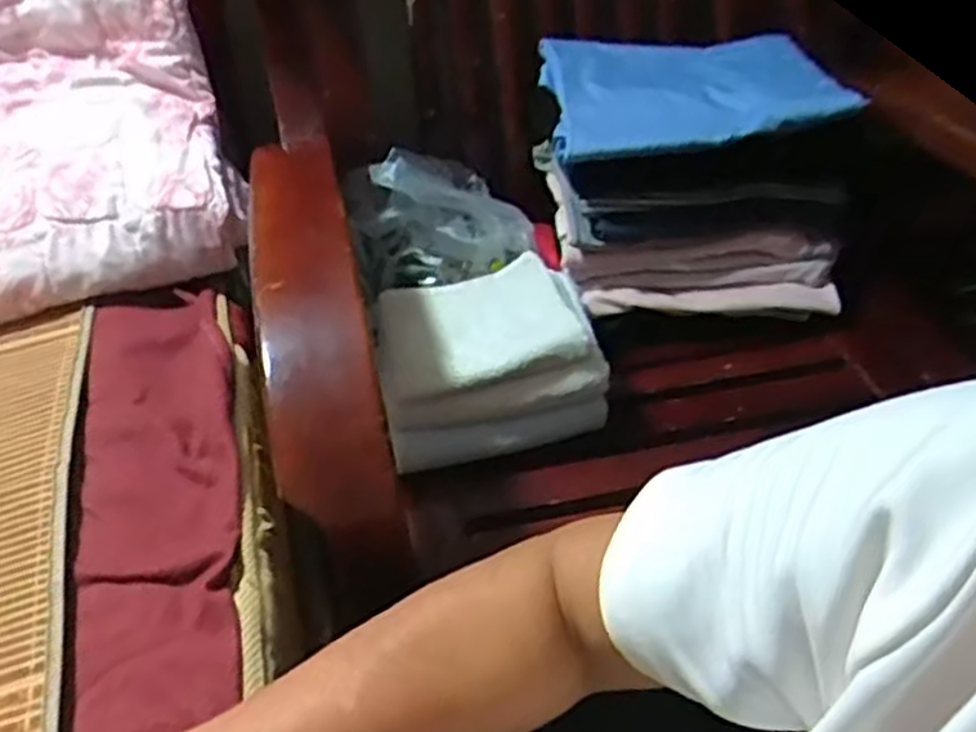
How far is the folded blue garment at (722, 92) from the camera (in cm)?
86.1
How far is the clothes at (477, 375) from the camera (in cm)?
78.9
